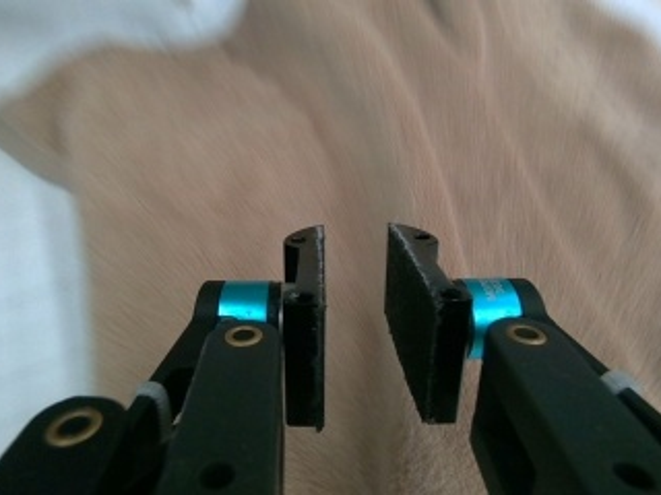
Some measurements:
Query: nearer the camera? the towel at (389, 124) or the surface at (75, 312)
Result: The surface at (75, 312)
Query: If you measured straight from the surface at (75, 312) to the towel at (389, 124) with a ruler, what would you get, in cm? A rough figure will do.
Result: 20 cm
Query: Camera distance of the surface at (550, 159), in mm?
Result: 258 mm
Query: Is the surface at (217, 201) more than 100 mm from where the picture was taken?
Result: Yes
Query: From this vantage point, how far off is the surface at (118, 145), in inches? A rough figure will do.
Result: 10 in
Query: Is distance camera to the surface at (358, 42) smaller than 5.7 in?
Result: No
